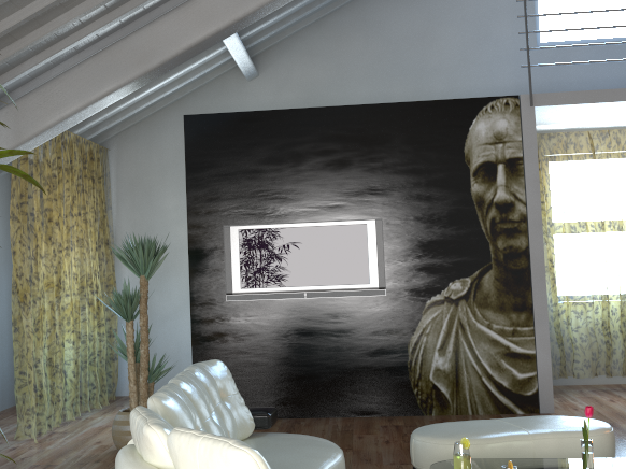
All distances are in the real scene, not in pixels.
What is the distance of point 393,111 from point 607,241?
7.58m

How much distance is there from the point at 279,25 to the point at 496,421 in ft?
16.8

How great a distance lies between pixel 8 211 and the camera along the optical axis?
9.31m

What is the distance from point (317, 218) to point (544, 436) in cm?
338

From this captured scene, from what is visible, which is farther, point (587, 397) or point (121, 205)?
point (121, 205)

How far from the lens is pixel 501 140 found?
8015 millimetres

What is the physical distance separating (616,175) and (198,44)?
32.0 feet

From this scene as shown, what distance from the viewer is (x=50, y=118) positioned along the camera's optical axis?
658cm

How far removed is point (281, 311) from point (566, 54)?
160 inches

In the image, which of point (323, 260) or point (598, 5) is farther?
point (598, 5)

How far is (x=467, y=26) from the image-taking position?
973cm

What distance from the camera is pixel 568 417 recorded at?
5.50 m

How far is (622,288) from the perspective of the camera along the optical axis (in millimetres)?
18569

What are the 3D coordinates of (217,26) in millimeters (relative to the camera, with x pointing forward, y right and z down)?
(6544, -661, -1447)

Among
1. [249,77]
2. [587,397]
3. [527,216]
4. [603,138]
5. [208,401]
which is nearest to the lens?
[208,401]

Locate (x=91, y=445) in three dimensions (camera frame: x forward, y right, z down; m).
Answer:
(7.04, -1.64, 1.56)

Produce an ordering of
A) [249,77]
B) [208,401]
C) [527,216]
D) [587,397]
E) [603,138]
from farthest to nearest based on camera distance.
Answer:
1. [603,138]
2. [249,77]
3. [587,397]
4. [527,216]
5. [208,401]

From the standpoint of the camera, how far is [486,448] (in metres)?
5.01

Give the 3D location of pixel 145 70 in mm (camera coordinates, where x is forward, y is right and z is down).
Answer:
(6569, -1170, -1148)

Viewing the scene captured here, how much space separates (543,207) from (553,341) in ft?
17.9

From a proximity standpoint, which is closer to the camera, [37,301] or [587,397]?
[587,397]

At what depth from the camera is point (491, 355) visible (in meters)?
7.97

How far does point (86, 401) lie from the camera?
19443 mm
